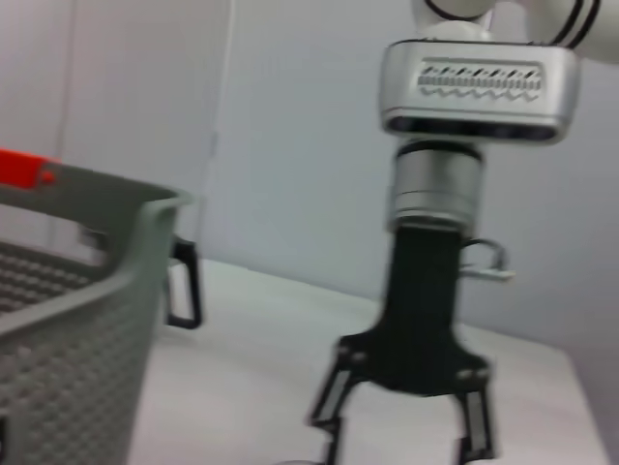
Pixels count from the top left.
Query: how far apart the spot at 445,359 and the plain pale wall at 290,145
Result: They're about 66.5cm apart.
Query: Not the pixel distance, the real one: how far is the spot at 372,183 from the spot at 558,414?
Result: Close to 43.0cm.
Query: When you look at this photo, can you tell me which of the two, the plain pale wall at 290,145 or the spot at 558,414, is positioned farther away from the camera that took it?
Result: The plain pale wall at 290,145 lies farther out.
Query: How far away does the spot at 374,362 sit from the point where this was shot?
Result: Approximately 33.2cm.
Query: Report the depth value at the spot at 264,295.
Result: It's about 84.4cm away.
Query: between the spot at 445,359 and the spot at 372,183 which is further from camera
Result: That would be the spot at 372,183.
